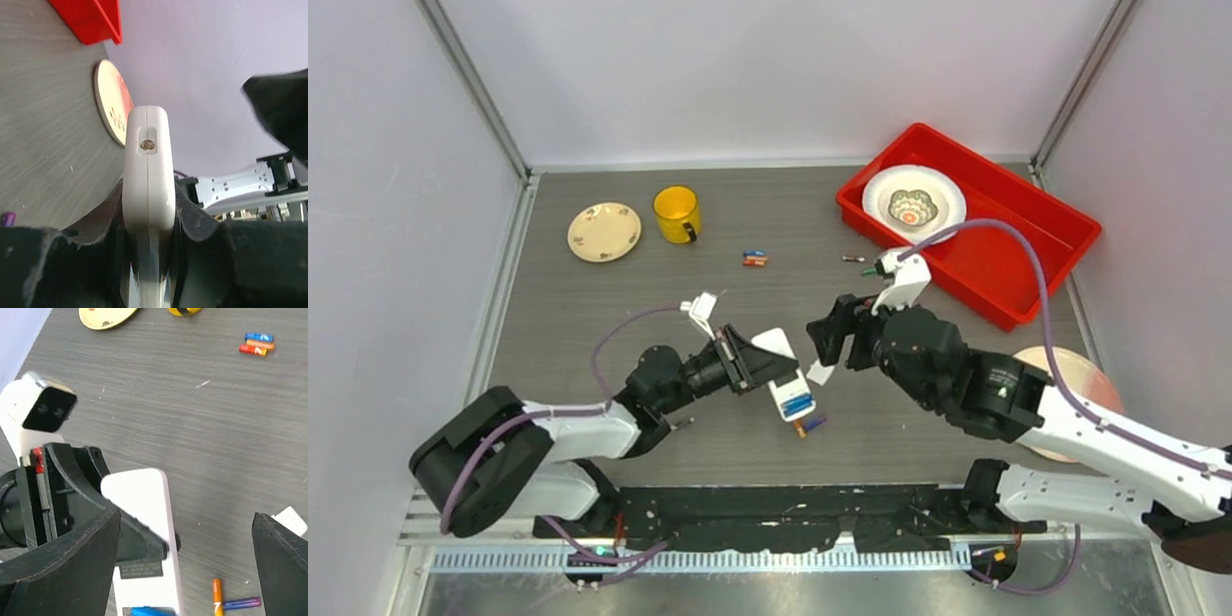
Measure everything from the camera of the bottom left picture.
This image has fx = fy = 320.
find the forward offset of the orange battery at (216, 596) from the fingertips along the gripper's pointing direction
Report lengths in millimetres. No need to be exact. 54 mm
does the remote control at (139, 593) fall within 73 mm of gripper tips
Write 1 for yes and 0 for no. 0
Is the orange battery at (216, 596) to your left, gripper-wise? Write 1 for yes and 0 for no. 0
